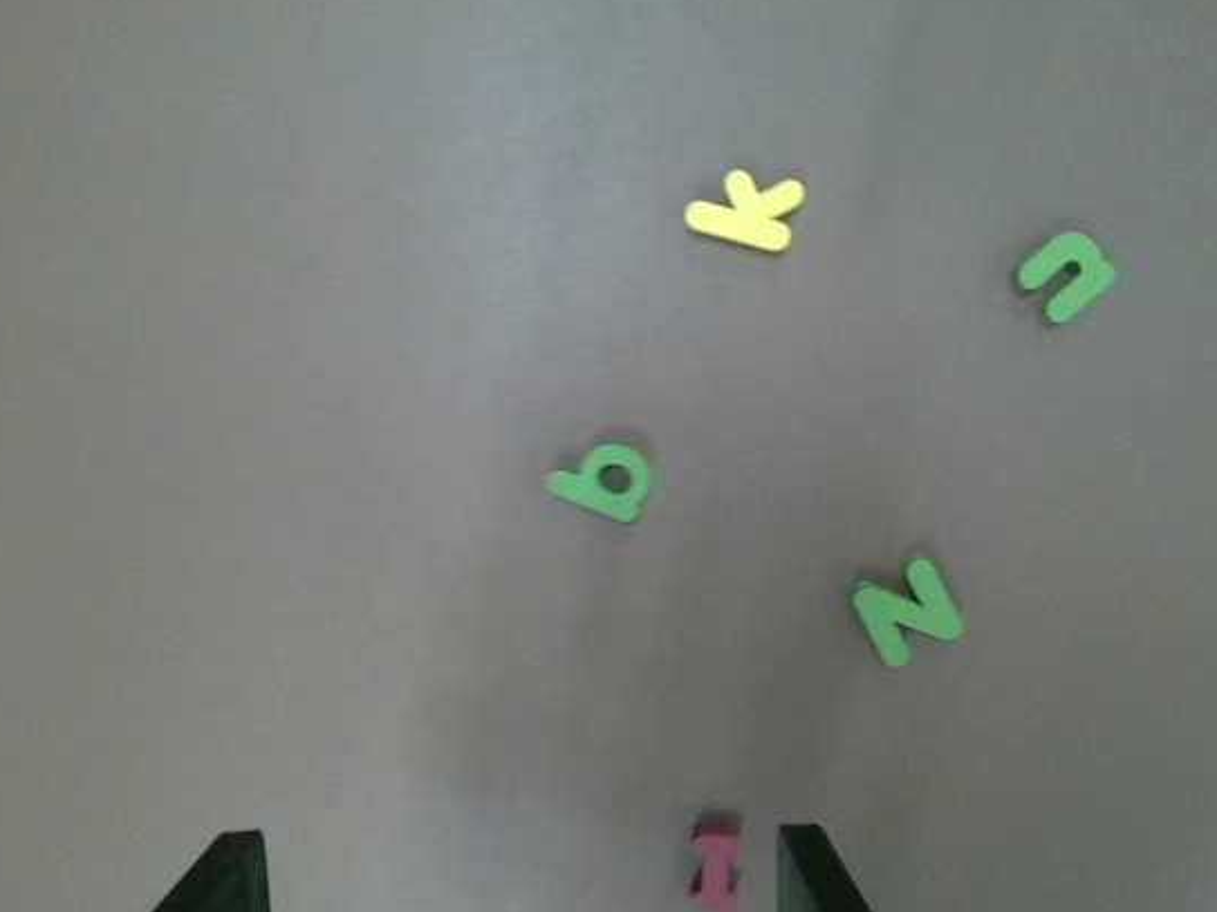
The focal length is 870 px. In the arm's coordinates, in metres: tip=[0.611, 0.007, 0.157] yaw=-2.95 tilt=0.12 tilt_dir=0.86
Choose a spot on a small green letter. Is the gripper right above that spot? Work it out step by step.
Small green letter: at (583, 487)
Going straight down, the gripper lands at: (586, 610)
Error right in the picture ≈ 0.000 m
Error up in the picture ≈ 0.046 m
Picture right, in the arm's axes = (cos(yaw), sin(yaw)) = (cos(-2.95), sin(-2.95)) = (-0.982, -0.190)
Picture up, in the arm's axes = (-sin(yaw), cos(yaw)) = (0.190, -0.982)
Move = error right × picture right + error up × picture up = 0.000 × (-0.982, -0.190) + 0.046 × (0.190, -0.982) = (0.009, -0.045) m
Goal = tip + move = (0.611, 0.007) + (0.009, -0.045) = (0.620, -0.038) m
Distance to move = √(0.009² + (-0.045)²) = 0.046 m
Lined up (within 0.02 m)? 0.046 ≥ 0.02, so no
